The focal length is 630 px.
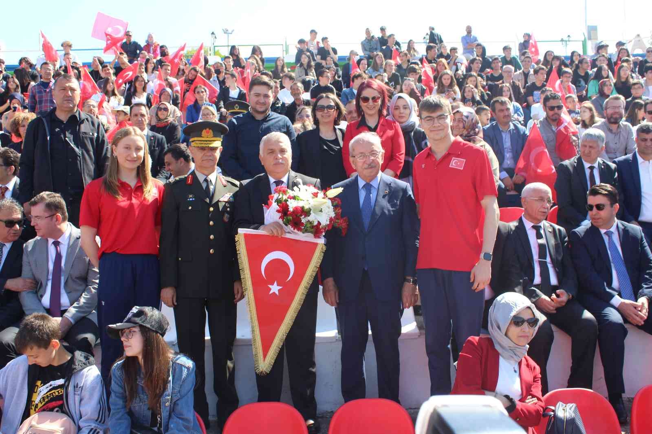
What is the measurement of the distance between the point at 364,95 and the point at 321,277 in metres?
1.90

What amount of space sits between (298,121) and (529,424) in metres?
5.33

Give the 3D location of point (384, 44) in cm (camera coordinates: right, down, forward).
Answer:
(175, -511, 1869)

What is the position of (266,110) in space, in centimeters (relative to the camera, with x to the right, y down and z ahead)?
(-56, -101, 594)

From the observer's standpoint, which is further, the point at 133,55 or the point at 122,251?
the point at 133,55

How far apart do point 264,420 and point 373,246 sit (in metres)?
1.42

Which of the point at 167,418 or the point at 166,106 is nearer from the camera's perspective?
the point at 167,418

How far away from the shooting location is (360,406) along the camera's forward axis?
12.8 ft

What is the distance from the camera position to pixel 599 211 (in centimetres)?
555

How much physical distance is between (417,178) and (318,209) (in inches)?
33.2

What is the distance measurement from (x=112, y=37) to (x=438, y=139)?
619 inches

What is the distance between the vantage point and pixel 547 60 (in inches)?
669

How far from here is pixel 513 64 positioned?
1623cm

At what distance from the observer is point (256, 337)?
14.7 feet

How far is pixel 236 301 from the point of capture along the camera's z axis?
4.74 meters

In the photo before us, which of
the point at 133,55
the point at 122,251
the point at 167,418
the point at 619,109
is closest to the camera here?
the point at 167,418

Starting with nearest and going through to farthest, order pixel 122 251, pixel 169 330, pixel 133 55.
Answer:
pixel 122 251
pixel 169 330
pixel 133 55

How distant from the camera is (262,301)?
4473 mm

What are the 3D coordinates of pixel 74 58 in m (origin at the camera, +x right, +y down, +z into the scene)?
(-7.65, -4.84, 19.14)

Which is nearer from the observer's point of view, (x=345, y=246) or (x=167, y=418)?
(x=167, y=418)

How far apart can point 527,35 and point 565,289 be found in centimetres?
1682

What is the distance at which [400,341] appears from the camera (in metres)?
5.23

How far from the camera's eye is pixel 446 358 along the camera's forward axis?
4516 mm
